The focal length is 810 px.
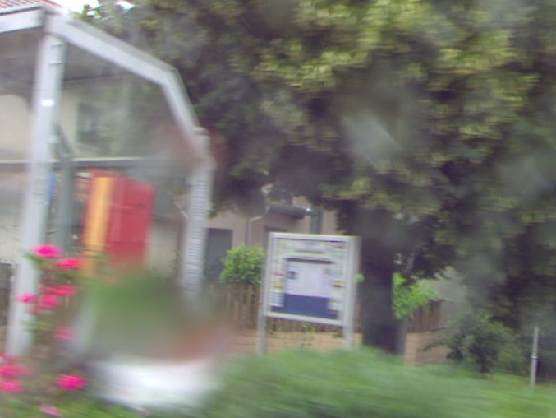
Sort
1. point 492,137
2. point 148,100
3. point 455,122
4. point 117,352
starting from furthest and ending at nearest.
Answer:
point 148,100 > point 492,137 > point 455,122 > point 117,352

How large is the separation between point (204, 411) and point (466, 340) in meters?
13.3

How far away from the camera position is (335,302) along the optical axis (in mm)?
7396

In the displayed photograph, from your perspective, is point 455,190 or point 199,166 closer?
point 199,166

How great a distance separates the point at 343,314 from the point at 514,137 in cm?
212

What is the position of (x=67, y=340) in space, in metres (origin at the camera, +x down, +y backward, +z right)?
(0.55, -3.55, -0.91)

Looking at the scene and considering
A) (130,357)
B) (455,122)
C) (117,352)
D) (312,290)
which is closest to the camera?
(117,352)

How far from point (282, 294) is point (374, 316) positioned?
2.87 m

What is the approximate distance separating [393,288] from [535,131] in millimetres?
3955

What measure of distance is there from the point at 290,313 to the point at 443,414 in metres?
7.11

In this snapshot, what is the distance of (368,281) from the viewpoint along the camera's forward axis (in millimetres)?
10423

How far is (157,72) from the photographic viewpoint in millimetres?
5403

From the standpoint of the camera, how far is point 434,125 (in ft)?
20.8

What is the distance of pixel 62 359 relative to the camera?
374cm

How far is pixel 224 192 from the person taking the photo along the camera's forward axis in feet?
36.4

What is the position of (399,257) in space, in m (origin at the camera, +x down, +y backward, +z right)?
(0.74, -12.59, 1.91)

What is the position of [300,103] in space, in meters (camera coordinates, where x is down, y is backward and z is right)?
(-0.77, -6.39, 0.19)

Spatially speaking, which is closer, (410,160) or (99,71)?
(99,71)

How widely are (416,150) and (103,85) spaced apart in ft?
7.88

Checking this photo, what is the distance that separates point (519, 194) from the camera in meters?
7.59

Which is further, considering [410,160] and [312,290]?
[312,290]

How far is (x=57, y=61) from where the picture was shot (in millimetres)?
4751

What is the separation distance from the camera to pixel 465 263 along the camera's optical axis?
8413 millimetres
